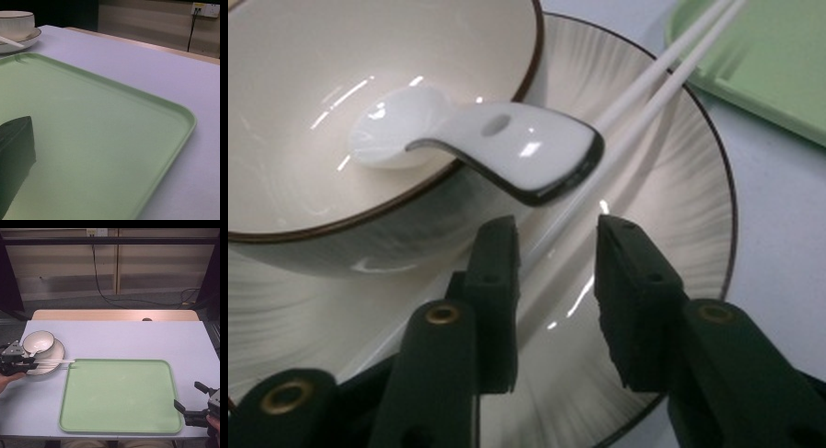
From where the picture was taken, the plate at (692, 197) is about 138 mm away.
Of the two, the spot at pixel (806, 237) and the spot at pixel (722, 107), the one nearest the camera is the spot at pixel (806, 237).
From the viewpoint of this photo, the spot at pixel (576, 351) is 130 mm away.
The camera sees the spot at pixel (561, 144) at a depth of 66 mm.
